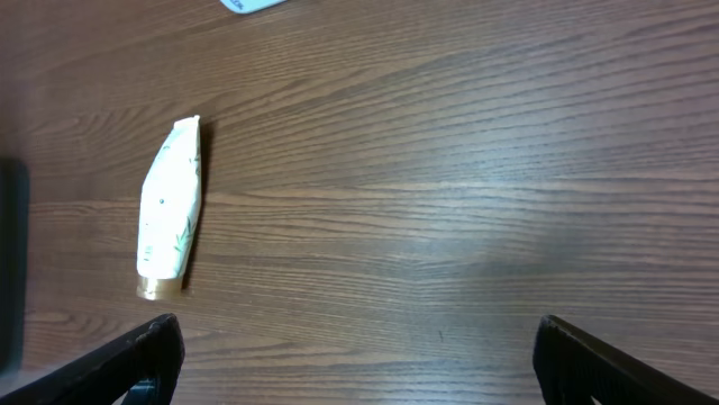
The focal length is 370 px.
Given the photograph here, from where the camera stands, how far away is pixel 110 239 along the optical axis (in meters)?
0.495

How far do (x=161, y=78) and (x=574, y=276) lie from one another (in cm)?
52.0

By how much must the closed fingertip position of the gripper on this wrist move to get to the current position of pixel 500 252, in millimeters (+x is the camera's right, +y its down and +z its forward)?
(128, 11, 227)

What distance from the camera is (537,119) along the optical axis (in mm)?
315

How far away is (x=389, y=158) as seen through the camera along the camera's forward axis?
0.361 metres

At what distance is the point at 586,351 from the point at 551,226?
263 millimetres

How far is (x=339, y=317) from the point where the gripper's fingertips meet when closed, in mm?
291

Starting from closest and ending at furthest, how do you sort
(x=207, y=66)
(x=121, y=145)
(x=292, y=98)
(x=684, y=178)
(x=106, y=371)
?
(x=106, y=371), (x=684, y=178), (x=292, y=98), (x=207, y=66), (x=121, y=145)

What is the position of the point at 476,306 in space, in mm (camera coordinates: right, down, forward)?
(109, 95, 327)

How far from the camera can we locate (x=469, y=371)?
0.327 metres

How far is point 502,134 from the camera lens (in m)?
0.325

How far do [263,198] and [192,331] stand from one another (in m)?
0.189

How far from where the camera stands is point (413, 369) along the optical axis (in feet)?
1.131

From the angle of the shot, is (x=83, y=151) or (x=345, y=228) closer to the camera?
(x=345, y=228)

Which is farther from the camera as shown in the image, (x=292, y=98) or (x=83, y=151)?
(x=83, y=151)

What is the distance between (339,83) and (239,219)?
0.190 m

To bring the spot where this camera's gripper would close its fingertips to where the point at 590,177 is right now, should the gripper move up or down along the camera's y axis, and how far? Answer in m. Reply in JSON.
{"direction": "up", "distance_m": 0.054}

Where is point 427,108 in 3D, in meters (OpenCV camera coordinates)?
(0.068, -0.088, 0.349)

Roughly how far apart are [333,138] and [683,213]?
304 millimetres

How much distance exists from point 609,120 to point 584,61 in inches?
2.16

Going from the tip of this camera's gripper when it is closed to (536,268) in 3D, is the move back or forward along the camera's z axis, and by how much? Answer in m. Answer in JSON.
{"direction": "forward", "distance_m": 0.216}

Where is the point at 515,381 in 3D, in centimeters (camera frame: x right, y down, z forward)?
(13.8, 15.7, 31.4)

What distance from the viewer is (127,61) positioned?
0.498 metres

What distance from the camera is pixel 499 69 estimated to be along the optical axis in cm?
32.8

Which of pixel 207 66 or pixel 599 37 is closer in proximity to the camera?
pixel 599 37

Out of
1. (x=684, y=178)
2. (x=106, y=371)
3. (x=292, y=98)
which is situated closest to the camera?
(x=106, y=371)

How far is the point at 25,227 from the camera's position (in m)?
0.558
